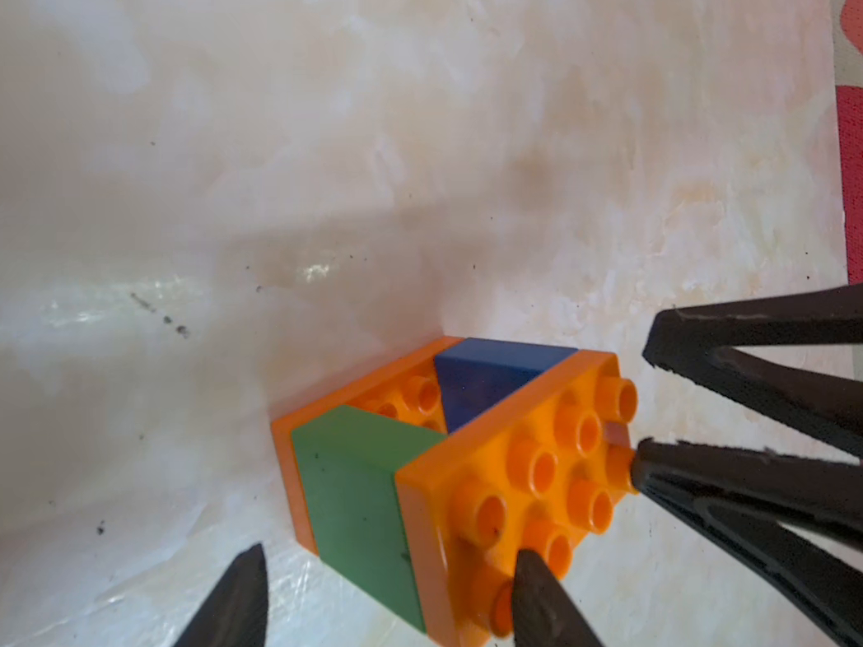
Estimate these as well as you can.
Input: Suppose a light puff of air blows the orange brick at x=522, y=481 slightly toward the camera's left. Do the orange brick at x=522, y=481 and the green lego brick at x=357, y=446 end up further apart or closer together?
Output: Closer together
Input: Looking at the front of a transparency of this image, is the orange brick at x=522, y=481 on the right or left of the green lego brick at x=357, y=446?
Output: Right
